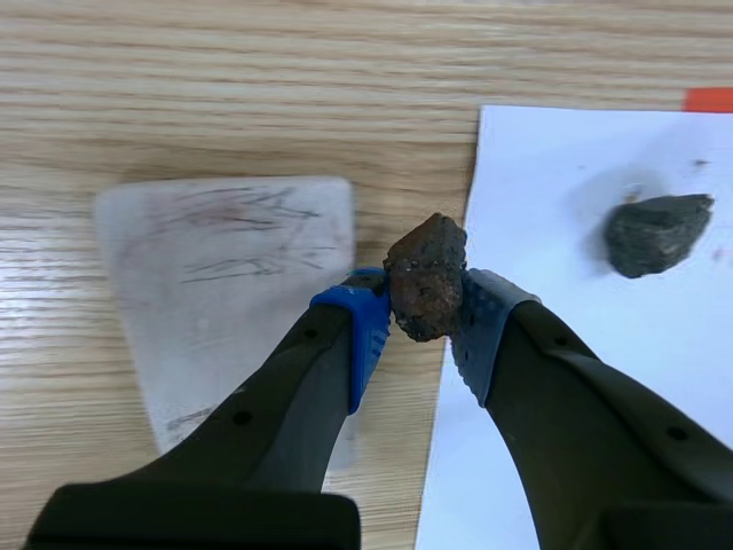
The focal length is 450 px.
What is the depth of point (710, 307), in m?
0.158
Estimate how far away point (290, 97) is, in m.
0.109
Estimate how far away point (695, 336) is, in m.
0.163
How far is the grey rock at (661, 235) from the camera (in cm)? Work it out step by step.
True span ~ 2.2 cm
Opposite edges: (653, 197), (668, 269)
Span in pixels = sqrt((668 - 653)**2 + (269 - 197)**2) = 74 px
Distance from the camera = focal length * true span / span in pixels = 450 * 2.2 / 74 = 13.4 cm
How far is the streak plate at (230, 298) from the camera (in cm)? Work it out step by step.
True span ~ 6.3 cm
Opposite edges: (122, 325), (354, 256)
Span in pixels = sqrt((354 - 122)**2 + (325 - 256)**2) = 242 px
Distance from the camera = focal length * true span / span in pixels = 450 * 6.3 / 242 = 11.7 cm
